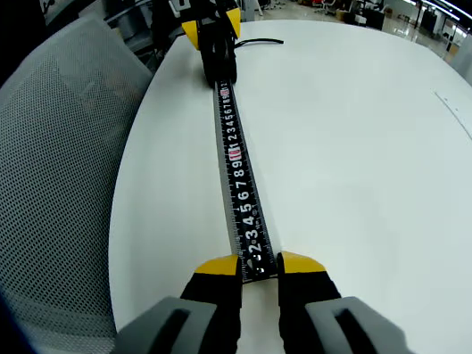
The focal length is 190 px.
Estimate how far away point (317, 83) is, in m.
0.248
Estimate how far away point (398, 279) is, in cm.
10.5
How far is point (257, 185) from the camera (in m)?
0.161
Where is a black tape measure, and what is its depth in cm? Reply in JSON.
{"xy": [244, 212], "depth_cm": 13.3}
